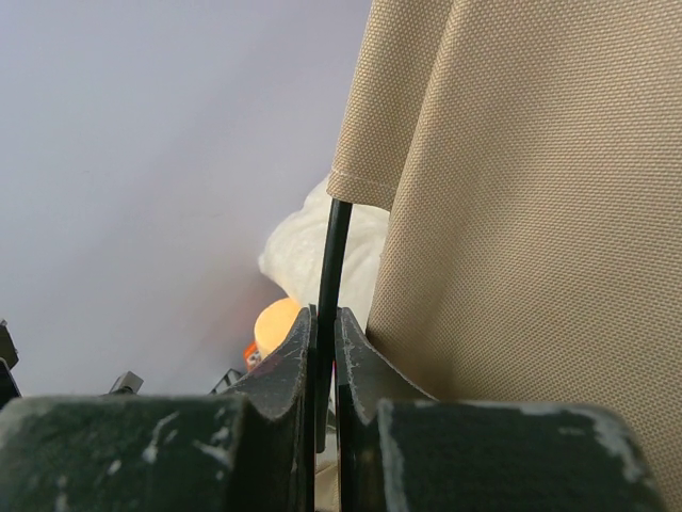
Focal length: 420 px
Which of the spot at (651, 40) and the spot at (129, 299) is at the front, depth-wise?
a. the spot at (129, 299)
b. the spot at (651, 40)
b.
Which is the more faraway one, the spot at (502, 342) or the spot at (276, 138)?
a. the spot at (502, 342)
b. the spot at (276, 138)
b.
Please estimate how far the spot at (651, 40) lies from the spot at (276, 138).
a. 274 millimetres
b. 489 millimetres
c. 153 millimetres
b.
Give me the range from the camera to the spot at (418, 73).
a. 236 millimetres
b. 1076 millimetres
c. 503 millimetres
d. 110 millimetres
d.
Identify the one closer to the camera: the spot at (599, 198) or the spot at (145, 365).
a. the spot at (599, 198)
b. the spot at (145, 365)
a.
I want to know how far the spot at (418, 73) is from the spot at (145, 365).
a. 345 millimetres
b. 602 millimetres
b.
